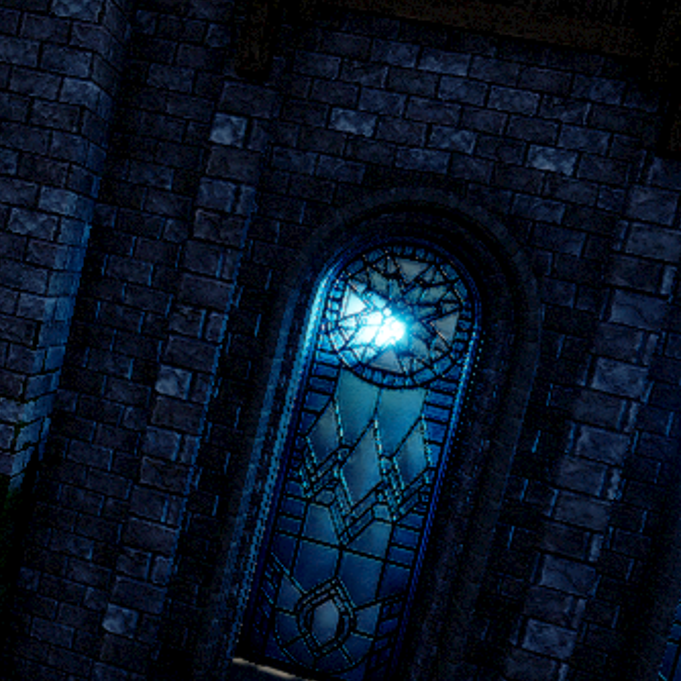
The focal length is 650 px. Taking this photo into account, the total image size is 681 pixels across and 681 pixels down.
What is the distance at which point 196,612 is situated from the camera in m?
5.10

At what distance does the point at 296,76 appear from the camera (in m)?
4.78

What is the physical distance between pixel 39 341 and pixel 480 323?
3.34m

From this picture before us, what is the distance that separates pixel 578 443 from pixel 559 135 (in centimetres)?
218

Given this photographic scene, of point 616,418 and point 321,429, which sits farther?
point 321,429

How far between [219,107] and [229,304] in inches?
58.3

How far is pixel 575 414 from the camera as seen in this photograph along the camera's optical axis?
487cm

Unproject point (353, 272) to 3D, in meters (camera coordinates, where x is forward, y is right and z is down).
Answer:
(5.27, 0.08, -0.56)

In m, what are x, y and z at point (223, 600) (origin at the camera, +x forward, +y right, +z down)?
(4.88, -0.90, 1.94)

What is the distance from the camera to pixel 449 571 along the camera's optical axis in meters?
4.98

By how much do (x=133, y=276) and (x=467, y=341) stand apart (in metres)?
2.67

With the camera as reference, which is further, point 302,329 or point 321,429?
point 321,429

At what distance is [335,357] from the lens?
533 centimetres

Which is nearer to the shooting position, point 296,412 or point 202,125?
point 202,125

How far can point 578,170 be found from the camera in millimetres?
4814

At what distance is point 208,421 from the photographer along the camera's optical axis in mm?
4981

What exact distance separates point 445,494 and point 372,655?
1477mm

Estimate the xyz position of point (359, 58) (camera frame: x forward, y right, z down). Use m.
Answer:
(4.77, 0.13, -2.08)

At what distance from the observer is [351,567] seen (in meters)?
5.45

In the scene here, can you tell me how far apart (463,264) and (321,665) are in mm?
3485

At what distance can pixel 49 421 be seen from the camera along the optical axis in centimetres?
499
